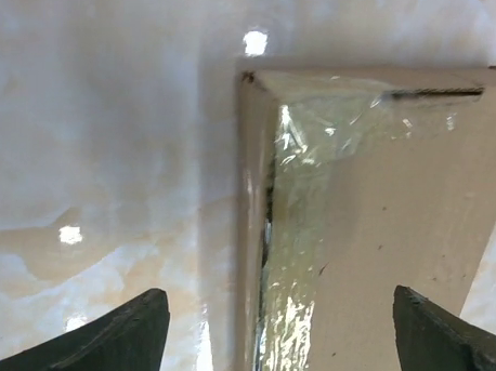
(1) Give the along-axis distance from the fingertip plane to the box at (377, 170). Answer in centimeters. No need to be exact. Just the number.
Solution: 4
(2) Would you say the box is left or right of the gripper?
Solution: right
